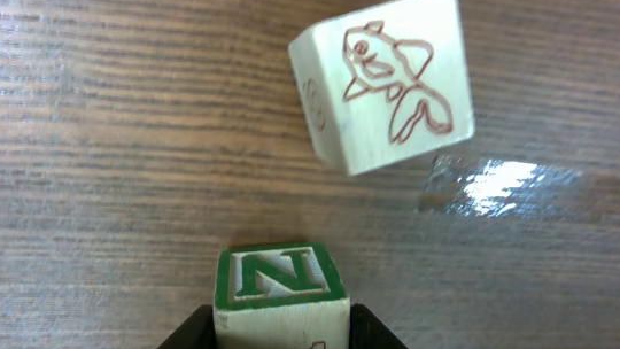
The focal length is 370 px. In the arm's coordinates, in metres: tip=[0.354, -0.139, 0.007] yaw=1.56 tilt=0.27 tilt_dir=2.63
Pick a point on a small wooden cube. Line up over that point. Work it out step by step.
Small wooden cube: at (280, 302)
Where the gripper would land: (282, 324)
Offset right in the image ≈ -0.002 m
Offset up in the image ≈ 0.012 m
Image right, in the arm's axes = (cos(yaw), sin(yaw)) = (cos(1.56), sin(1.56)) = (0.011, 1.000)
Image up, in the arm's axes = (-sin(yaw), cos(yaw)) = (-1.000, 0.011)
Move = offset right × image right + offset up × image up = -0.002 × (0.011, 1.000) + 0.012 × (-1.000, 0.011) = (-0.012, -0.002) m
Goal = tip + move = (0.354, -0.139) + (-0.012, -0.002) = (0.342, -0.141) m
Length of the move = √((-0.012)² + (-0.002)²) = 0.012 m
Lined up to begin with (within 0.02 m)? 0.012 < 0.02, so yes
